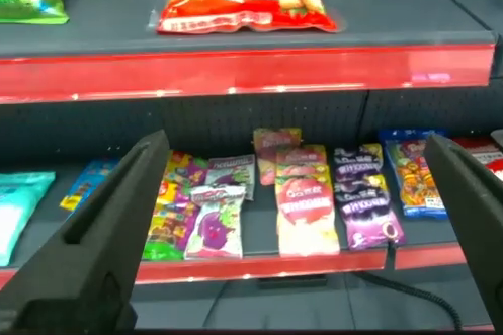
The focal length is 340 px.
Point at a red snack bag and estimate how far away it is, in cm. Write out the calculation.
Location: (221, 0)
Opposite edges: (167, 2), (321, 2)
Apparent size = 321 − 167 = 154 px
Physical size ≈ 15.2 cm
Depth = focal length × physical size ÷ apparent size = 340 × 15.2 ÷ 154 = 33.6 cm
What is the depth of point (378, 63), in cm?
32.2
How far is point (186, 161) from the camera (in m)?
0.758
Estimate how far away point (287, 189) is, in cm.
66.9
